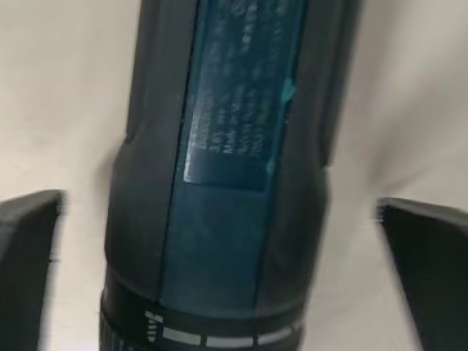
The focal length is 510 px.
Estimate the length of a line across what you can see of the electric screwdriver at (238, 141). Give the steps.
Physical size: about 3.2 cm
Opposite edges: (128, 123), (330, 156)
Size in pixels = sqrt((330 - 128)^2 + (156 - 123)^2) = 205 px
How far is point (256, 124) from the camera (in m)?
0.07
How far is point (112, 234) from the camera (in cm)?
8.7
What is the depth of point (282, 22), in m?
0.07
